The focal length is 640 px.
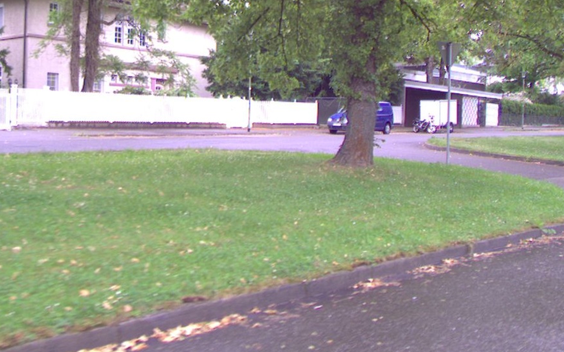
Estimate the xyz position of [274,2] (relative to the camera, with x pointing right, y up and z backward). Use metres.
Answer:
(-0.20, 4.18, -15.95)

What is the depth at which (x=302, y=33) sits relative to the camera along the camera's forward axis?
60.7 ft

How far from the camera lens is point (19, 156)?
11877mm

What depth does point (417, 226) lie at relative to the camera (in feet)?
27.9

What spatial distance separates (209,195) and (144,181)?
3.81 feet

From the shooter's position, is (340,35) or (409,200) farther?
(340,35)

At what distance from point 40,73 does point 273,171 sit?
2495cm

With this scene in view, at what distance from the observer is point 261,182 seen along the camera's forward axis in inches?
420

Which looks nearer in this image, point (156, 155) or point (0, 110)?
point (156, 155)

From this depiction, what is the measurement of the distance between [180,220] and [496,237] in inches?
160

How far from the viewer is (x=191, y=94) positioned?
33.7 meters

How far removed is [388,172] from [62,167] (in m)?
6.13

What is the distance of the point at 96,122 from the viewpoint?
26867 mm

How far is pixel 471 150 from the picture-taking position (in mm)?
23693

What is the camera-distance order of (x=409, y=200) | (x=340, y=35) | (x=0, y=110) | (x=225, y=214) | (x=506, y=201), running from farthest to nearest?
1. (x=0, y=110)
2. (x=340, y=35)
3. (x=506, y=201)
4. (x=409, y=200)
5. (x=225, y=214)

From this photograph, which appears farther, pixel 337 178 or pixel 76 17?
pixel 76 17

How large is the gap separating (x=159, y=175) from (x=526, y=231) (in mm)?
5407

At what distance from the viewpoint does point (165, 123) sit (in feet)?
98.7

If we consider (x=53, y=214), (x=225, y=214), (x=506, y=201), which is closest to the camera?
(x=53, y=214)

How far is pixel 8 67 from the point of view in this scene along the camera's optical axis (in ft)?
98.4

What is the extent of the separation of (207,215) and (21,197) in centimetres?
233

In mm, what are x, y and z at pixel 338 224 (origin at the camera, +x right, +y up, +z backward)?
(657, -546, -7981)

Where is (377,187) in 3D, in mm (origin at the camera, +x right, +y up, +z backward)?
(1540, -171, -11112)
